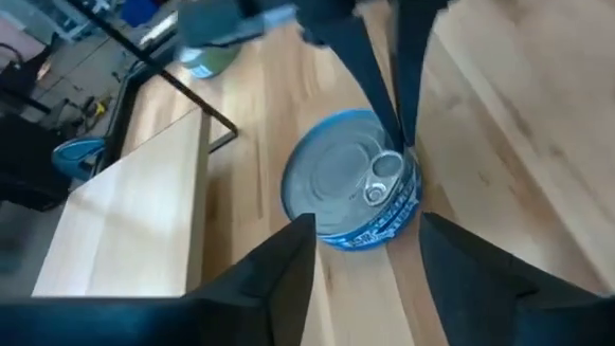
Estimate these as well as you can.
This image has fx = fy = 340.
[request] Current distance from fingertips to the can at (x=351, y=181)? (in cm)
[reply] 9.0 centimetres.
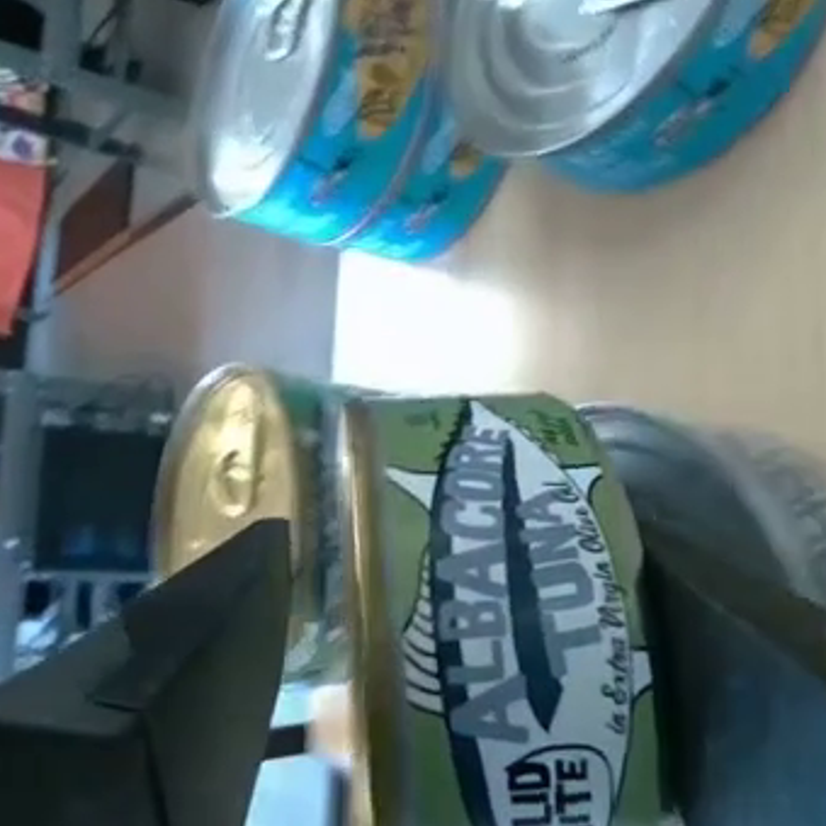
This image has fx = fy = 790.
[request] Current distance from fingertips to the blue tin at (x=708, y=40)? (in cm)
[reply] 10.6 centimetres.
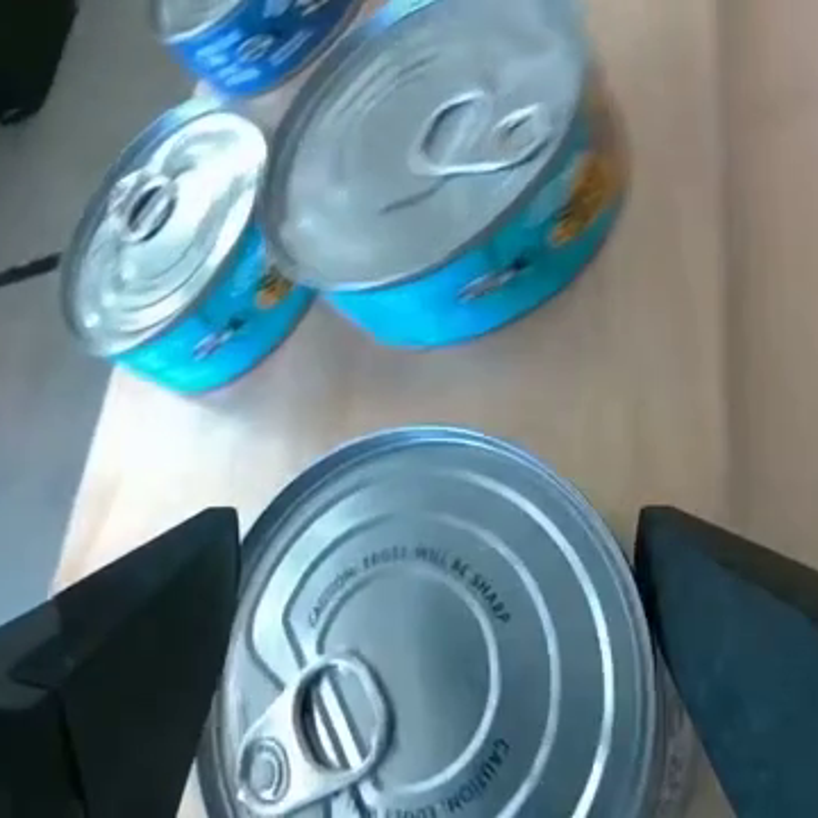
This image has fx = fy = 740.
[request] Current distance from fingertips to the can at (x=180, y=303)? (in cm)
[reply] 11.4 centimetres.
